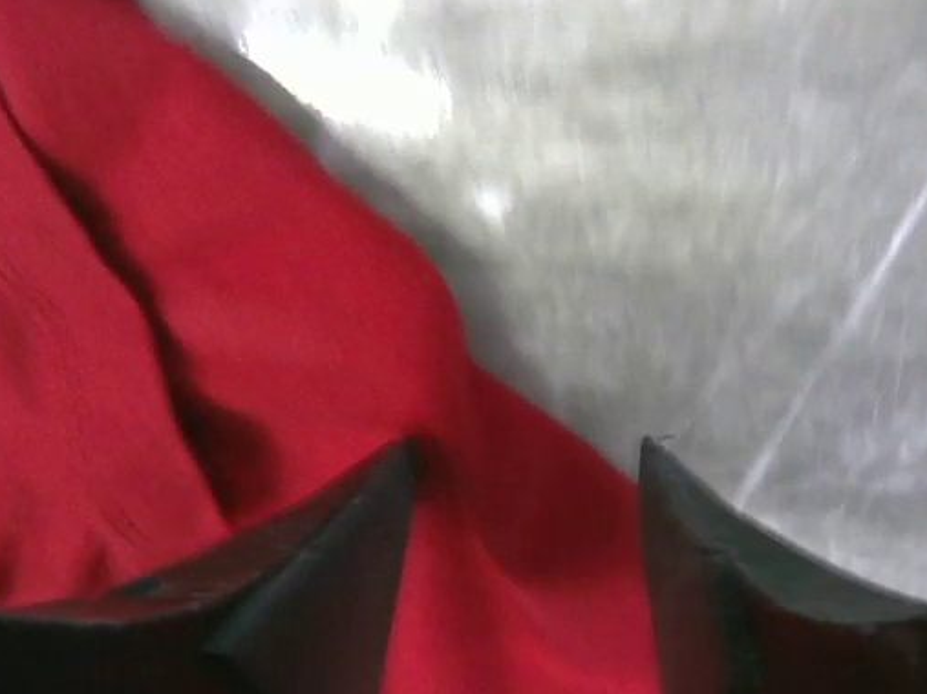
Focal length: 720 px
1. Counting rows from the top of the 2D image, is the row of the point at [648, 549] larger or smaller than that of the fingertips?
larger
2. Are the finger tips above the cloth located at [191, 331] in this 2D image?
no
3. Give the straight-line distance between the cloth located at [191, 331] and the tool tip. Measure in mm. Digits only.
78
